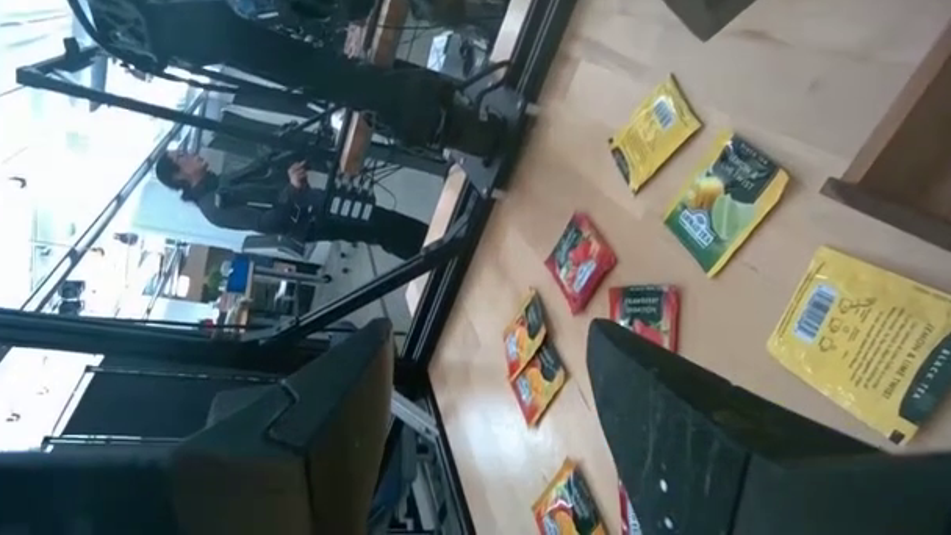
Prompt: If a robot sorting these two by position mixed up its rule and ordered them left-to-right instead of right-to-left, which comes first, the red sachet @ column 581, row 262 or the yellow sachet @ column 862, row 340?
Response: the red sachet

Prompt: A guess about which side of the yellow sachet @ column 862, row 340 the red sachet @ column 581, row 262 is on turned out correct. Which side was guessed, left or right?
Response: left

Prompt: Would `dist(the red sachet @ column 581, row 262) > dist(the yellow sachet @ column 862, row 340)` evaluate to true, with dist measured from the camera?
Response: yes

